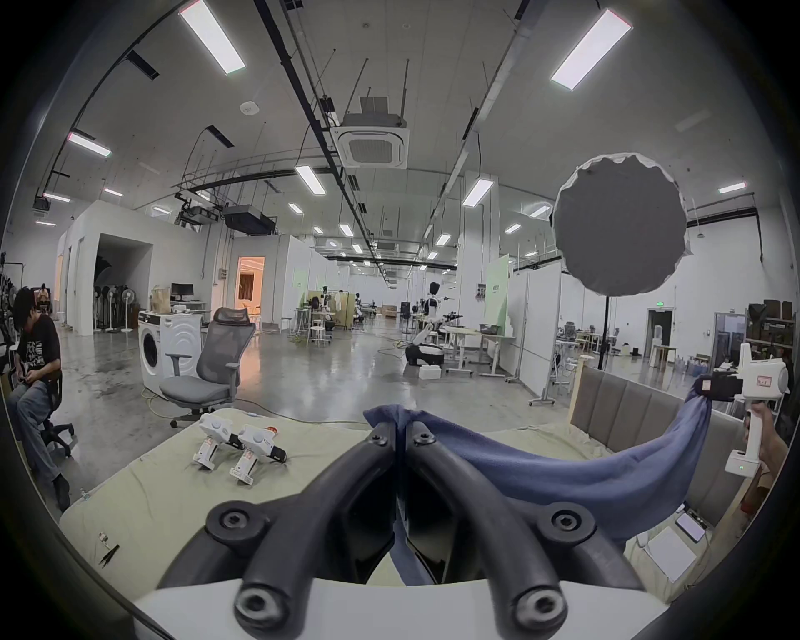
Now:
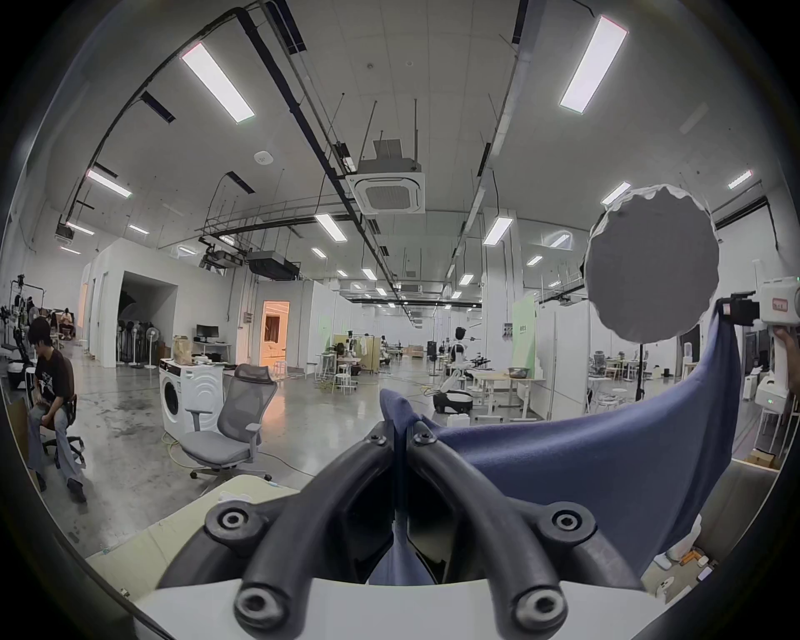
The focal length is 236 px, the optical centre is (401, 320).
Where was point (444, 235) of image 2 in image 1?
[424, 195]
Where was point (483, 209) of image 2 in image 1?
[465, 172]
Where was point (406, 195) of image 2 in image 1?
[389, 150]
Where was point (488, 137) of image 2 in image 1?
[476, 102]
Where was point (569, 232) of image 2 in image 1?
[549, 204]
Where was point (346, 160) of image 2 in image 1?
[331, 114]
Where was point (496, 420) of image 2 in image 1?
[466, 373]
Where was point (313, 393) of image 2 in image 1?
[288, 346]
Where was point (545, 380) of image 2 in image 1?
[515, 338]
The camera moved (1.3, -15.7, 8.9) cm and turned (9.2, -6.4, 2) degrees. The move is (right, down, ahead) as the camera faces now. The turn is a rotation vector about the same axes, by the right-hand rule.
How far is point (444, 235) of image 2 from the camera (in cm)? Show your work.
Match in image 1: (424, 195)
Lens distortion: too large to triangulate
Depth ≈ 706.7 cm
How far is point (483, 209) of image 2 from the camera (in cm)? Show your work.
Match in image 1: (465, 172)
Lens distortion: too large to triangulate
Depth ≈ 581.1 cm
